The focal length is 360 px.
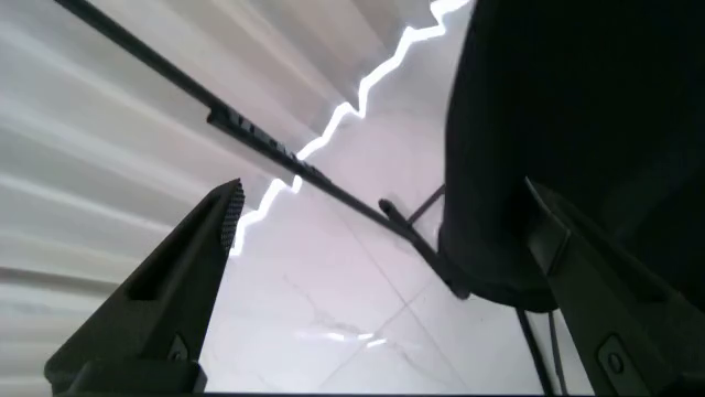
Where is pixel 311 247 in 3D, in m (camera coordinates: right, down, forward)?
(-0.131, 0.167, 1.255)

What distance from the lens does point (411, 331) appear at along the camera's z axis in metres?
0.99

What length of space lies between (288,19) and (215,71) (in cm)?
28.9

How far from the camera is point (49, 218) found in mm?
1080

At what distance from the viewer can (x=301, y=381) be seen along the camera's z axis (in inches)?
43.44

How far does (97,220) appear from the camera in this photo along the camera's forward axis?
1180mm

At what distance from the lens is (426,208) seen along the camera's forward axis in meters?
1.10

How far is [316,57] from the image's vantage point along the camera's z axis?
132.1 centimetres

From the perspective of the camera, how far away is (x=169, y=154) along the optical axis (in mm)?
1194

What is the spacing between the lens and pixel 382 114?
1289 mm

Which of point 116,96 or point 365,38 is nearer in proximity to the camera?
point 116,96

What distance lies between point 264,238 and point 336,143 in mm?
450

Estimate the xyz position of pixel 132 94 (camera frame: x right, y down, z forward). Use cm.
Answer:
(-61.8, -30.1, 102.0)

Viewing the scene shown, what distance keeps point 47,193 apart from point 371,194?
970 mm

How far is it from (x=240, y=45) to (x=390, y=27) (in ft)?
1.89

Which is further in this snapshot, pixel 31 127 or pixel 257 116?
pixel 257 116

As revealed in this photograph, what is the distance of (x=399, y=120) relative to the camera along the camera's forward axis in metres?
1.25

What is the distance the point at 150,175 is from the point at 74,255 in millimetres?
373

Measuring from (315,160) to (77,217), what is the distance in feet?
2.63

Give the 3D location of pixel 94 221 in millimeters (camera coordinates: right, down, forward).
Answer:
(-837, 71, 1172)

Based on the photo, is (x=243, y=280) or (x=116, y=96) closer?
(x=116, y=96)
